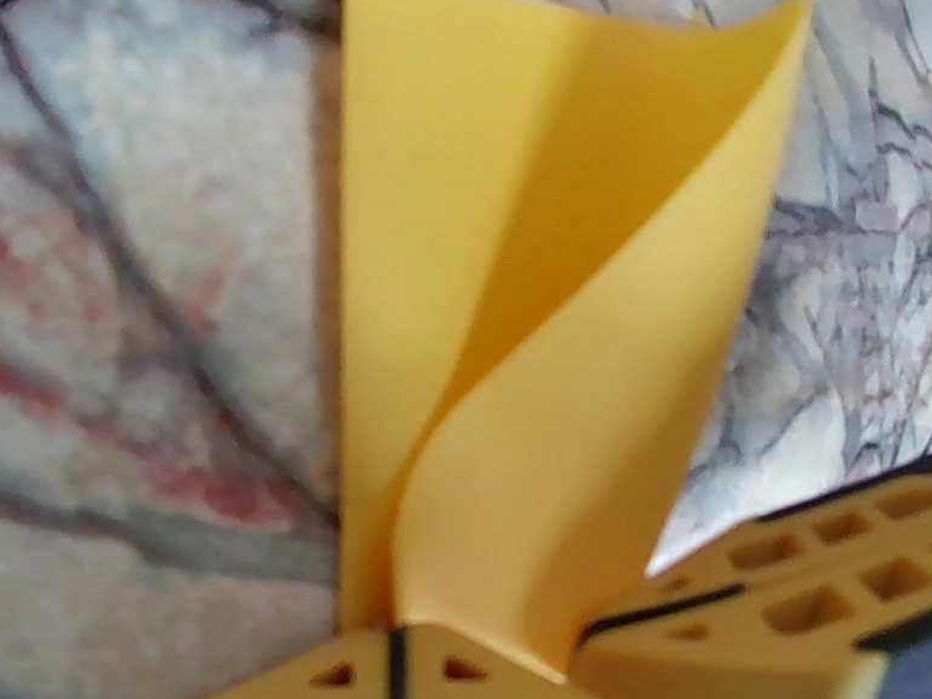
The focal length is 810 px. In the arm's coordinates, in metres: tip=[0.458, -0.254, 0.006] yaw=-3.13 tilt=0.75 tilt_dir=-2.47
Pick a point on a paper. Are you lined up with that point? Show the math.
Paper: at (557, 180)
Going straight down, the gripper lands at: (349, 632)
Gap right in the picture ≈ 0.027 m
Gap up in the picture ≈ 0.056 m
Picture right, in the arm's axes = (cos(yaw), sin(yaw)) = (cos(-3.13), sin(-3.13)) = (-1.000, -0.012)
Picture up, in the arm's axes = (-sin(yaw), cos(yaw)) = (0.012, -1.000)
Move = gap right * picture right + gap up * picture up = 0.027 * (-1.000, -0.012) + 0.056 * (0.012, -1.000) = (-0.026, -0.056) m
New position = tip + move = (0.458, -0.254) + (-0.026, -0.056) = (0.432, -0.310) m
Length of the move = sqrt((-0.026)^2 + (-0.056)^2) = 0.062 m
Lined up (within 0.02 m)? 0.062 >= 0.02, so no
